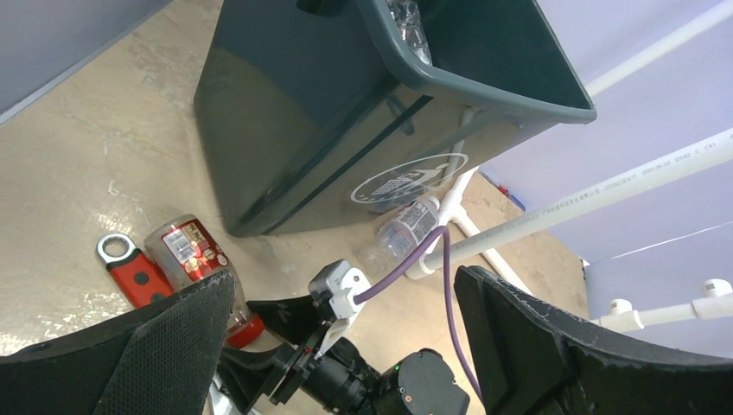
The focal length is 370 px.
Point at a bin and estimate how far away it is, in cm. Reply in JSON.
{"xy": [340, 129], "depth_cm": 25.6}
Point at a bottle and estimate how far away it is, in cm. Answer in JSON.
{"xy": [403, 233], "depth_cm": 55.4}
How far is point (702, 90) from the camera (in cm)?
66.5
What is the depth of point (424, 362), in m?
0.31
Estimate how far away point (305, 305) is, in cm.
38.2
